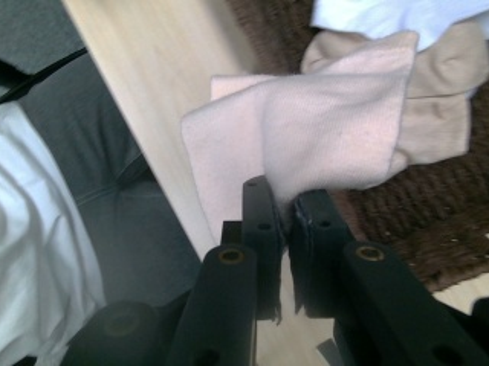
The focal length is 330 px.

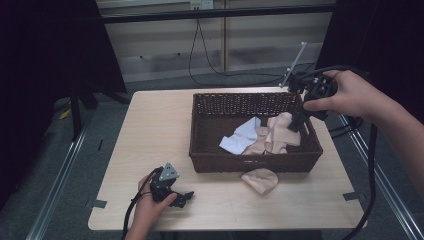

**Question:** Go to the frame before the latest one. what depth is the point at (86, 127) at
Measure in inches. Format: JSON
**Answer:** {"value_in": 18.6}

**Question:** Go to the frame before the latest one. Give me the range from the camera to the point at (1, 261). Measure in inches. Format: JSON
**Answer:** {"value_in": 15.6}

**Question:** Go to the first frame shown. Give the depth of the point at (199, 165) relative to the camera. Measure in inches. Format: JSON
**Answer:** {"value_in": 6.0}

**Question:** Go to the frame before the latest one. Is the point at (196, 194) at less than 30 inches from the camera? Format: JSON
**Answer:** {"value": true}

